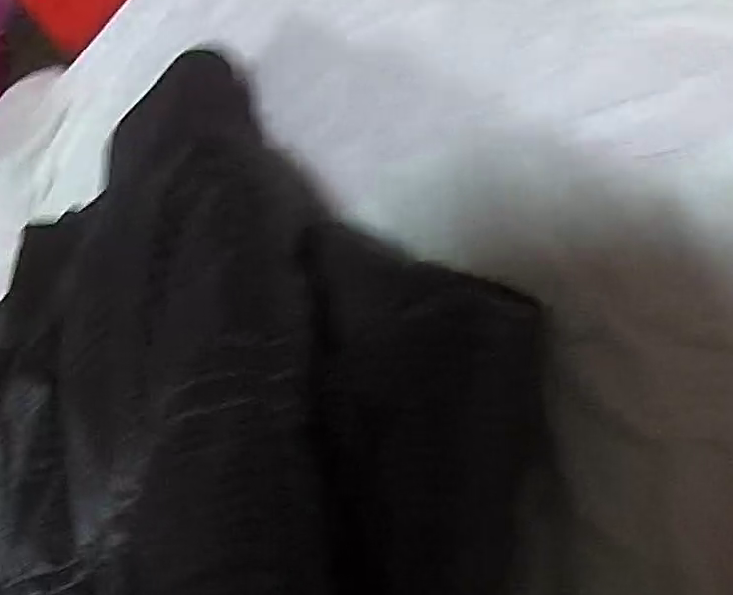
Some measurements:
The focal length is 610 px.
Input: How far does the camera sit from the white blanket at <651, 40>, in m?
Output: Maybe 0.108 m.
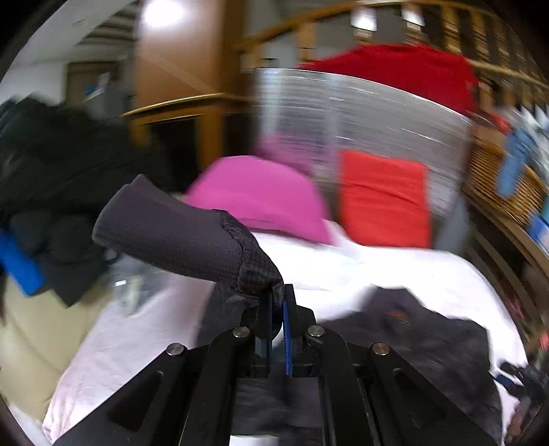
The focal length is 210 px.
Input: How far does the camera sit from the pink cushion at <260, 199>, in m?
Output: Maybe 0.496 m.
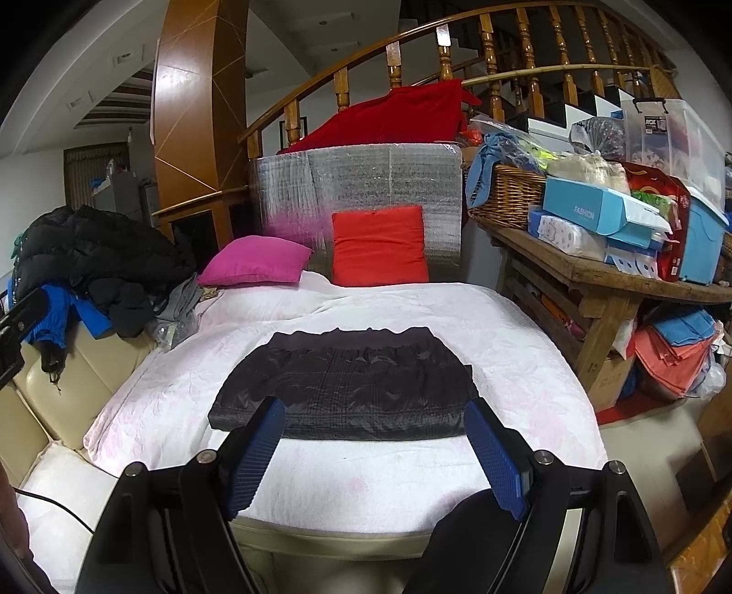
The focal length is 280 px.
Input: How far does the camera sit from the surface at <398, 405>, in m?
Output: Maybe 0.451 m.
